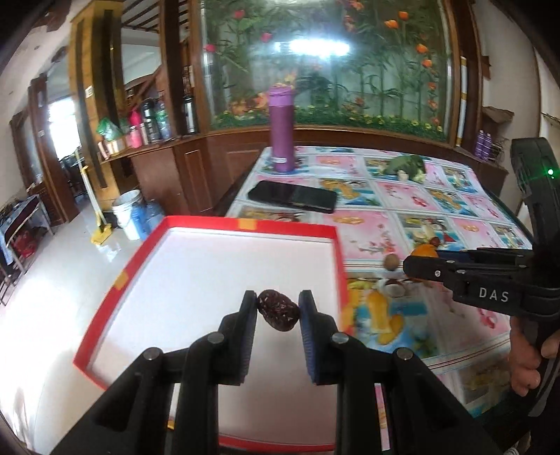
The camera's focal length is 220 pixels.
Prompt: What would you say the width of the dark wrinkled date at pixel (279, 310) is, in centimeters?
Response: 1.8

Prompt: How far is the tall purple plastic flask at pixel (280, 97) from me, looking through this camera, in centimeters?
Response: 41.8

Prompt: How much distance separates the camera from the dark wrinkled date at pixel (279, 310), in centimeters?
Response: 11.4

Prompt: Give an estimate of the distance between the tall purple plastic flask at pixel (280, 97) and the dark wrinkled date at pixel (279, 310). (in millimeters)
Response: 480

